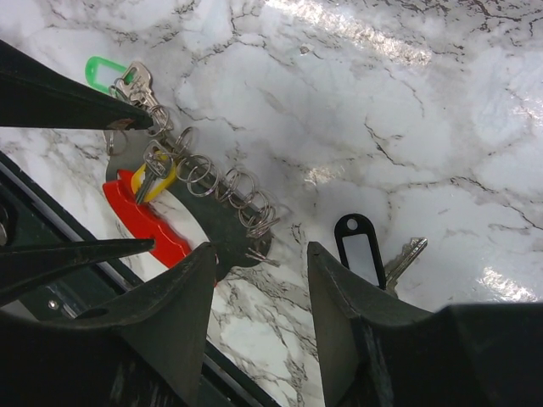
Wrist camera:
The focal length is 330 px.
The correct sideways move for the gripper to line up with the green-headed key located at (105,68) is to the left.
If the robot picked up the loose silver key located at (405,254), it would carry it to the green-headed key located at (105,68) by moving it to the left in the frame.
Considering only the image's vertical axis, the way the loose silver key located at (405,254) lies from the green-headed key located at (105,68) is down.
